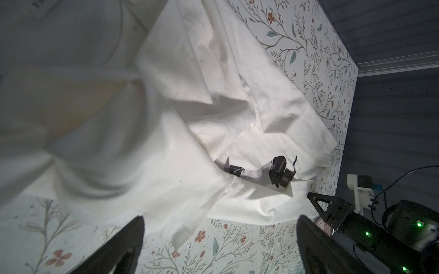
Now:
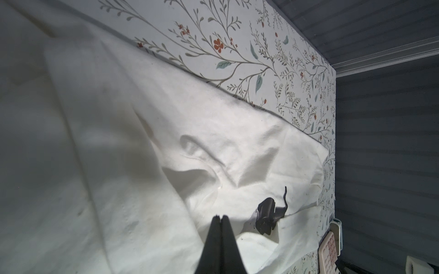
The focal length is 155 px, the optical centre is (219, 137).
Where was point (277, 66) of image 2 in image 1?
[309, 48]
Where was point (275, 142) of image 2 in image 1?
[297, 110]
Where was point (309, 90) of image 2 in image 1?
[331, 79]
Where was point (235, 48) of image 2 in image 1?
[281, 24]
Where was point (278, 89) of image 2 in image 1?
[306, 68]
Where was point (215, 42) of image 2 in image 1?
[269, 14]
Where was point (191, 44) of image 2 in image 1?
[254, 12]
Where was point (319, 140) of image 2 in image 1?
[332, 127]
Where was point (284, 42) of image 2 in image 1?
[318, 29]
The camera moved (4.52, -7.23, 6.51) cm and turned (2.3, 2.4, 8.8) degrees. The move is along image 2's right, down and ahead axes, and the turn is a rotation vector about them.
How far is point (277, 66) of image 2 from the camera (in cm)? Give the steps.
In image 1: (309, 48)
Lens distortion: small, but non-square pixels can throw off triangulation
Depth by eye ~ 29.0 cm
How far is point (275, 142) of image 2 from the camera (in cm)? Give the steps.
In image 1: (297, 110)
Lens distortion: small
Corrected for the turn = (297, 110) rotated by (-2.3, -2.4, -8.8) degrees = (284, 106)
Disparity in y = 106 - 142 = -36 px
Pixels from centre = 106 - 137 = -31 px
Depth = (focal length * move down - pixels from centre * move ahead) / disparity = (155 * (-7.23) - (-31) * 6.51) / (-36) = (-1120.65 - (-201.81)) / (-36) = -918.84 / (-36) = 25.5 cm
